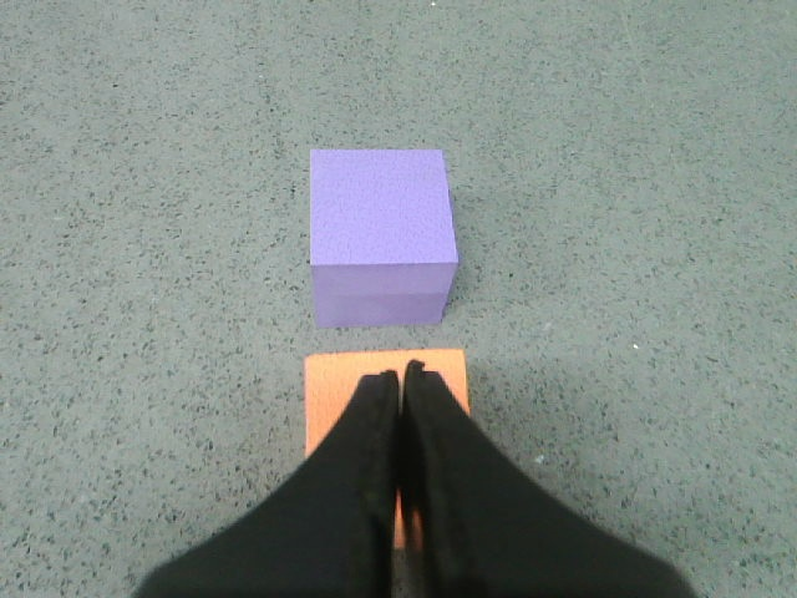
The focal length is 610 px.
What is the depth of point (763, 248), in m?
0.337
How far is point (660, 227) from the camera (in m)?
0.340
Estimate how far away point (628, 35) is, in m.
0.421
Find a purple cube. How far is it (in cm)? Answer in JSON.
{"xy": [382, 246], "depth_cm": 25.0}
